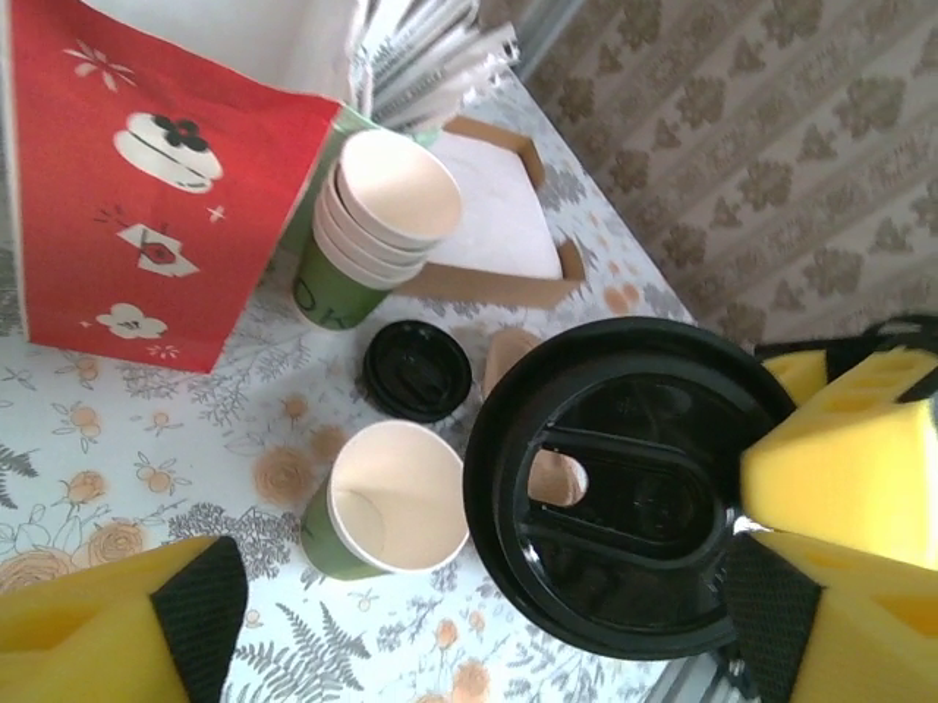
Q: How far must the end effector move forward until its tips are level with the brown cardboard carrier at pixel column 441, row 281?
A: 43.3cm along the approach axis.
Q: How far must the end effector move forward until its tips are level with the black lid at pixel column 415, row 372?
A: 35.3cm along the approach axis.
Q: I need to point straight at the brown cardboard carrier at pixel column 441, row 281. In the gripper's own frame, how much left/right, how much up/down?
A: Go 3.3cm to the left and 10.0cm down.
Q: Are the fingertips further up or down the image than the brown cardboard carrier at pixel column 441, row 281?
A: In the image, the fingertips appear further down.
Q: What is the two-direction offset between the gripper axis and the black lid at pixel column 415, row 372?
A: The gripper should go 5.2cm to the left and 15.2cm down.
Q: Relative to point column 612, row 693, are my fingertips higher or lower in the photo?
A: In the photo, the fingertips appear higher than point column 612, row 693.
